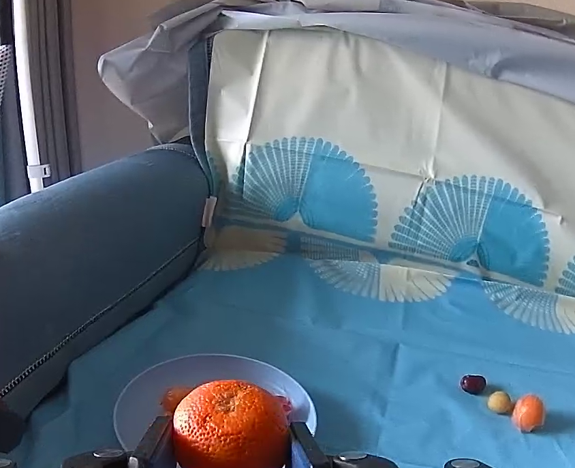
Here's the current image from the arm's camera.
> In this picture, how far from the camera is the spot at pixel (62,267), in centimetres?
about 53.9 centimetres
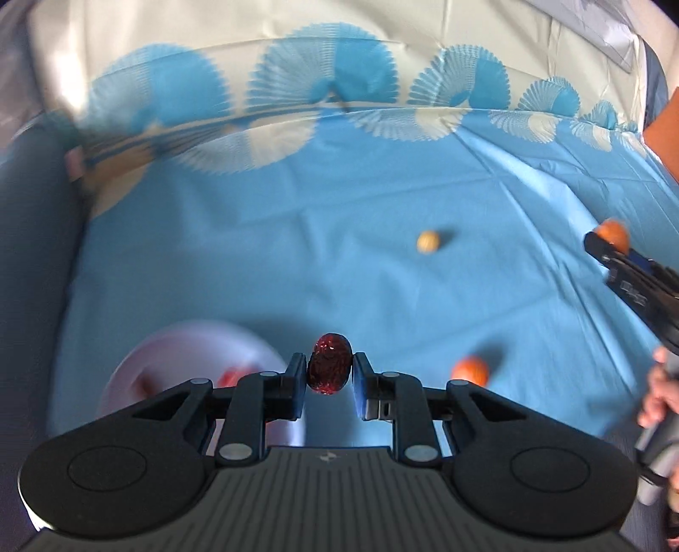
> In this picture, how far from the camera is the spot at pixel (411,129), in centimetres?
about 49.9 centimetres
